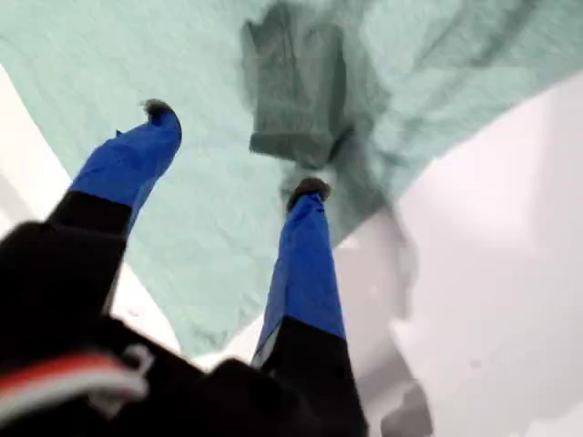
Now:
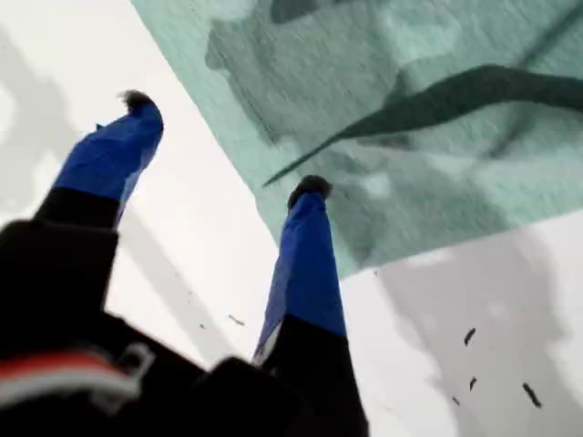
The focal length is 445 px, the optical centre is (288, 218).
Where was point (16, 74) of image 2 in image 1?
out of view
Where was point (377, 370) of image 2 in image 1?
[220, 308]
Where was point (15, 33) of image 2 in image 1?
out of view
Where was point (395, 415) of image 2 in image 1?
[241, 345]
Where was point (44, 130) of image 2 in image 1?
out of view
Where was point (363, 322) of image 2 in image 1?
[202, 271]
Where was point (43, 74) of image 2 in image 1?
out of view
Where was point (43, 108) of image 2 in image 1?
out of view
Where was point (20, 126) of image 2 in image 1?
out of view
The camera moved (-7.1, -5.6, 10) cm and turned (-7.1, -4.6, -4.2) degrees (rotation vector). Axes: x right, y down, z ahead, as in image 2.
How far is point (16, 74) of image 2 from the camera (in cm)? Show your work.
In image 1: out of view, so can't triangulate
Depth by eye ≈ 21.0 cm
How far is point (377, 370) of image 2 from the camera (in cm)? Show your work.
In image 1: (220, 308)
Lens distortion: small
Without the rotation = (220, 308) rotated by (7.1, 4.6, 4.2) degrees = (253, 247)
Shift in x = 253 − 377 = -124 px
Pixels from centre = 253 − 288 = -35 px
Depth = (focal length × move right − pixels from centre × move ahead) / shift = (445 × (-7.1) − (-35) × 10) / (-124) = (-3159.5 − (-350)) / (-124) = -2809.5 / (-124) = 22.7 cm
